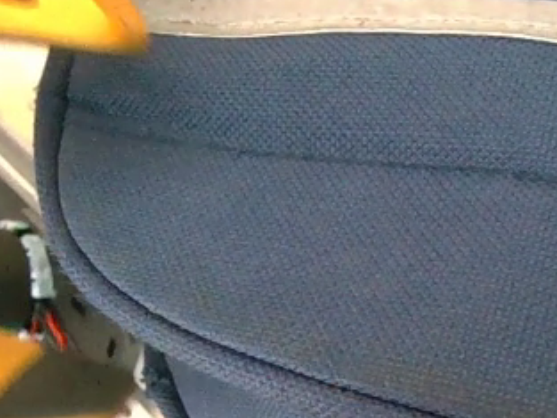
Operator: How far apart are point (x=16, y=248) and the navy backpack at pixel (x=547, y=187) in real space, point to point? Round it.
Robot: ~34 cm
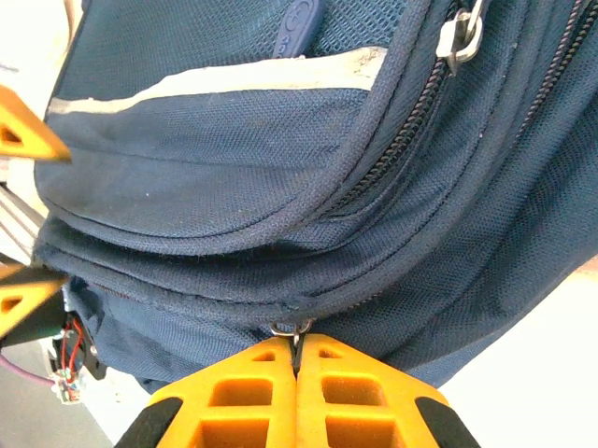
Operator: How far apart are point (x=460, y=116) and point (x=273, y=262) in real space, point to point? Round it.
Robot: ~6 cm
